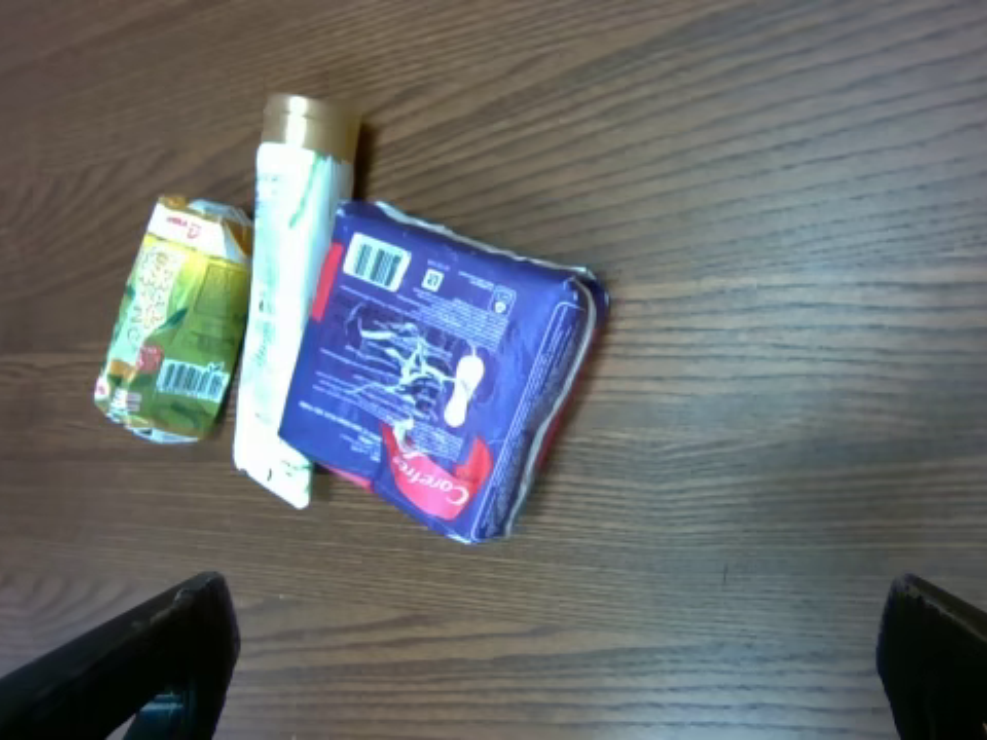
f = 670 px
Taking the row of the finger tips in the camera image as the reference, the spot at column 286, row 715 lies below it.
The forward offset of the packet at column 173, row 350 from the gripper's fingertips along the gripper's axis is 10.4 inches.
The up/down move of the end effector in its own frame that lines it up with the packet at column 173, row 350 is 2.9 inches down.
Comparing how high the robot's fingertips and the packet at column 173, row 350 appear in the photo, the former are lower.
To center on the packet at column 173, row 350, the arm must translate left.
